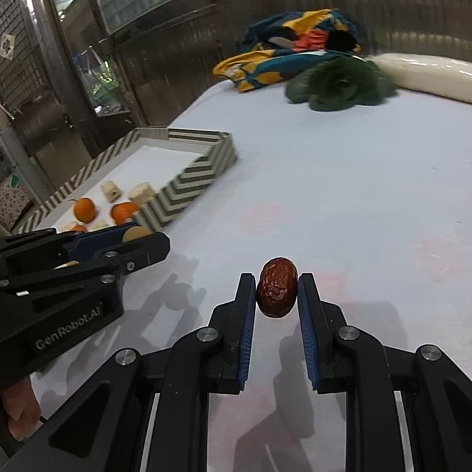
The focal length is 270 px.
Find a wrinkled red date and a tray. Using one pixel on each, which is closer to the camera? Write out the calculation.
Wrinkled red date: pixel (277, 292), depth ≈ 11.6 cm
Tray: pixel (182, 184), depth ≈ 25.5 cm
Depths: 11.6 < 25.5
Answer: wrinkled red date
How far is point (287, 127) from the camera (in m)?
0.352
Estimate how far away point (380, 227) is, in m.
0.200
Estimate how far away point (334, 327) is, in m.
0.084
